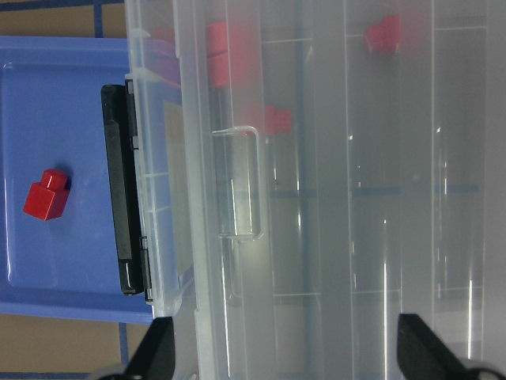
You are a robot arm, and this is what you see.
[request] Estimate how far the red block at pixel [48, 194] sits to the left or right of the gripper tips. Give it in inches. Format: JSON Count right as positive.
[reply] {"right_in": -10.1}
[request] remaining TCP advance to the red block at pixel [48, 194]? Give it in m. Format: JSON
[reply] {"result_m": 0.270}
